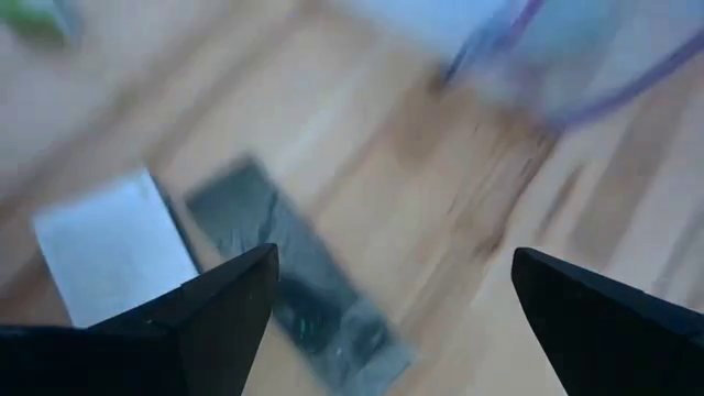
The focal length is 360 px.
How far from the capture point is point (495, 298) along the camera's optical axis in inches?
11.59

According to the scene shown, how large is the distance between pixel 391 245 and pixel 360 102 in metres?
0.132

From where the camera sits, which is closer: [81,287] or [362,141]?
[81,287]

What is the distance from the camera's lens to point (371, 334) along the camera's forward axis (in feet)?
0.884

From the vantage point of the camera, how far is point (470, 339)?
28.2 centimetres

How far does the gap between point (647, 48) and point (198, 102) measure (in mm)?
482

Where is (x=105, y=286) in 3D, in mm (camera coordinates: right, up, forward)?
(-164, -56, 231)

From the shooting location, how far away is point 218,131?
293mm

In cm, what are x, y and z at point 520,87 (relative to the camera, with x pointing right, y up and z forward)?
(16.8, 11.6, 35.8)

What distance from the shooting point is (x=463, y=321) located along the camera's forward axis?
285mm

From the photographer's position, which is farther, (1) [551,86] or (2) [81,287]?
(1) [551,86]

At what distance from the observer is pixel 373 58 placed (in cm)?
33.7

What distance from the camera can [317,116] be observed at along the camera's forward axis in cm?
31.2

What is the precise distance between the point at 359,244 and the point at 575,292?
219 mm

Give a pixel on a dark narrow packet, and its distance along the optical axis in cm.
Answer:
(298, 287), 26.9 cm

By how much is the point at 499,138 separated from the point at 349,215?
16.6cm

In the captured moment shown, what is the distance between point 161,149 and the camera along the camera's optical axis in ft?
0.919

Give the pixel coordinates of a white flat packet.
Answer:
(116,259)
